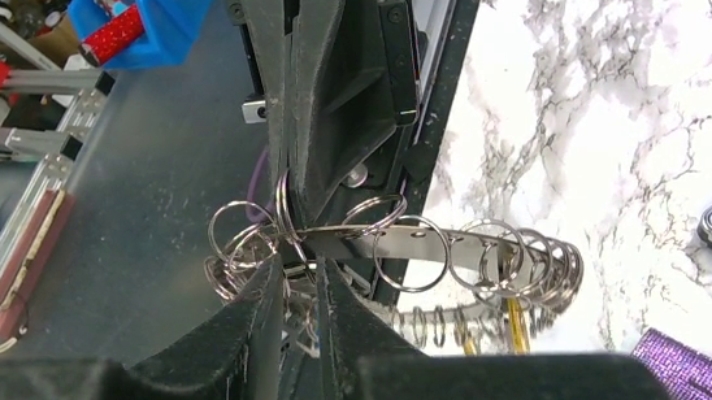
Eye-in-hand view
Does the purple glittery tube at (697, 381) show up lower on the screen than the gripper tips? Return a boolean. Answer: True
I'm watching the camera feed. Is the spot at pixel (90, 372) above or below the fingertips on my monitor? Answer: Below
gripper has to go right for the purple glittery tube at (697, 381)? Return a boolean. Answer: True
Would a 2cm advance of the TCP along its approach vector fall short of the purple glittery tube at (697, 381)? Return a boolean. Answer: True
